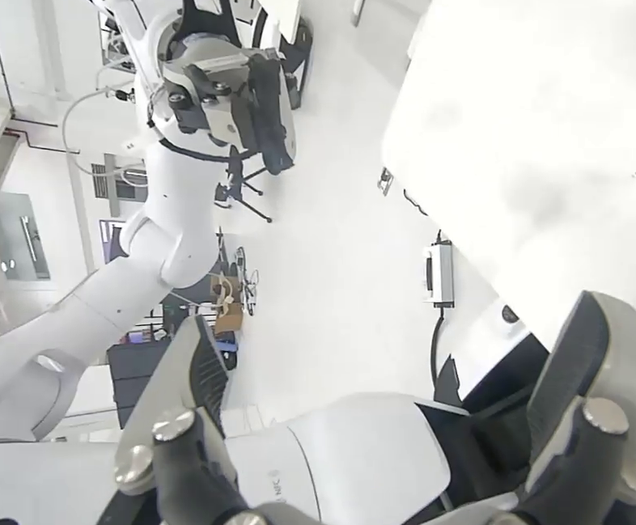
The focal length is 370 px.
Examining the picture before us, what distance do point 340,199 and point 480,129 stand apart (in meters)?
1.95

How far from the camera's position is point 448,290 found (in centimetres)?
141.9

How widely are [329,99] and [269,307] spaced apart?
2.13 meters

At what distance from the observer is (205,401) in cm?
9.8

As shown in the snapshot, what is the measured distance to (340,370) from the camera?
243.6 centimetres

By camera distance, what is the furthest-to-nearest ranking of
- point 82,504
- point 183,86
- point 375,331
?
1. point 375,331
2. point 82,504
3. point 183,86

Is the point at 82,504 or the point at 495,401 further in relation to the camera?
the point at 495,401

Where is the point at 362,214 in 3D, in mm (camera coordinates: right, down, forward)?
(291, -274, 2169)

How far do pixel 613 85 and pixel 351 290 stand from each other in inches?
78.92

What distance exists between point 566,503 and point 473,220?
0.52 meters

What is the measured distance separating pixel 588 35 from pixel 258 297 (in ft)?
13.17

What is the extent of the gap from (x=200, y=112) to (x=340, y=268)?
221.6cm

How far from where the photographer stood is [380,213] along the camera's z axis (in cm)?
199.5

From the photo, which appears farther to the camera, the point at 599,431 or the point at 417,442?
the point at 417,442

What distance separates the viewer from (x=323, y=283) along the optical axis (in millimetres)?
2699

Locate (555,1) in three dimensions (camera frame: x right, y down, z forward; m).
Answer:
(0.285, -0.310, 0.409)

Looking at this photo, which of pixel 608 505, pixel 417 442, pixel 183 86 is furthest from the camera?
pixel 417 442

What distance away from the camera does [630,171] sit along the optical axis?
32.2cm

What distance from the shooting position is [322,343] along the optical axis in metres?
2.69

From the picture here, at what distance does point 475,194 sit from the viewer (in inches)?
20.32

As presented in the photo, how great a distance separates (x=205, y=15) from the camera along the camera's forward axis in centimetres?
31.5

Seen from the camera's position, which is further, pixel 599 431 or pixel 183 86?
pixel 183 86

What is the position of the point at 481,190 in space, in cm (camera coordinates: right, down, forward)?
(24.5, -10.5, 50.5)
